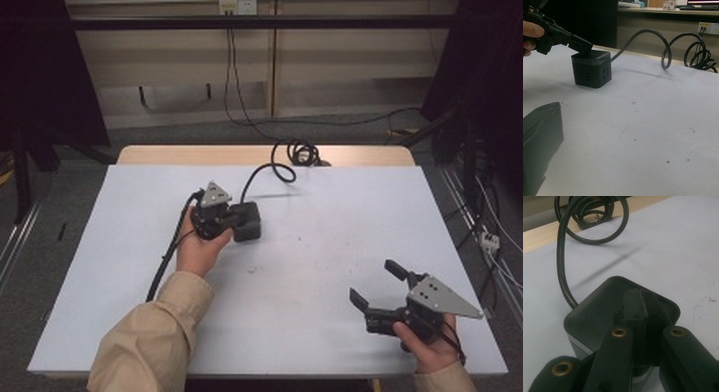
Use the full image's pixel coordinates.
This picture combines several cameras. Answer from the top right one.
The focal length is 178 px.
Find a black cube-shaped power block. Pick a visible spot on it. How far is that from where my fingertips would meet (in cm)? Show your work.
Where the fingertips would meet: pixel (639, 108), depth ~ 11.2 cm
Black cube-shaped power block: pixel (591, 70), depth ~ 31.9 cm
Forward = object depth - fingertip depth = 31.9 - 11.2 = 20.7 cm
Right of the fingertips ~ -6.9 cm
Down from the fingertips ~ -5.5 cm
Total distance = sqrt(forward**2 + right**2 + down**2) = sqrt(20.7**2 + (-6.9)**2 + (-5.5)**2) = 22.5 cm
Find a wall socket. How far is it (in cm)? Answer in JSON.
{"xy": [710, 27], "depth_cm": 130.4}
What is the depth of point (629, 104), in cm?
28.4
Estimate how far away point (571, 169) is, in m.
0.178
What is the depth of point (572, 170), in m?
0.177
